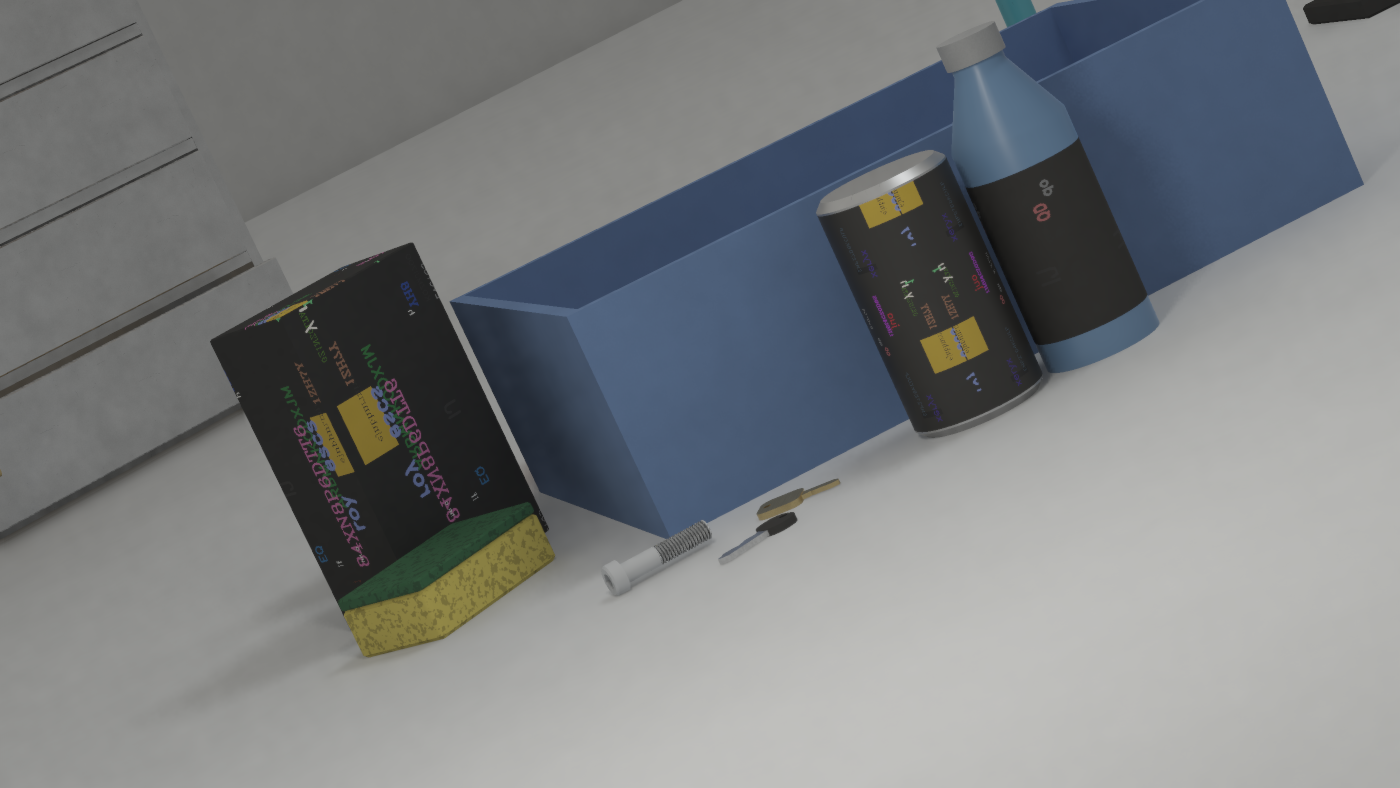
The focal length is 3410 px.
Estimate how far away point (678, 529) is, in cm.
164.2
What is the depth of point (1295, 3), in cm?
248.0
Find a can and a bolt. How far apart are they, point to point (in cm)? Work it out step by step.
Can: pixel (930, 294), depth ≈ 157.0 cm
Bolt: pixel (653, 557), depth ≈ 157.9 cm
Offset in the image plane ≈ 17.6 cm
Depth offset = 157.9 - 157.0 = 0.9 cm
Total distance = √(offset in the image plane² + depth offset²) = √(17.6² + 0.9²) = 17.6 cm
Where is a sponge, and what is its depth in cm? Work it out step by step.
Location: (447, 580)
Edge pixels: (357, 642), (537, 520)
Size in the image = √((537 - 357)² + (642 - 520)²) = 217 px
Actual size ≈ 10.9 cm
Distance = focal length · actual size / size in the image = 3410 · 10.9 / 217 = 171.3 cm
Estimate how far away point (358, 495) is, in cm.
173.2
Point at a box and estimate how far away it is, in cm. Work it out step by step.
Location: (370, 415)
Edge pixels: (308, 286), (428, 538)
Size in the image = √((428 - 308)² + (538 - 286)²) = 279 px
Actual size ≈ 14.3 cm
Distance = focal length · actual size / size in the image = 3410 · 14.3 / 279 = 174.8 cm
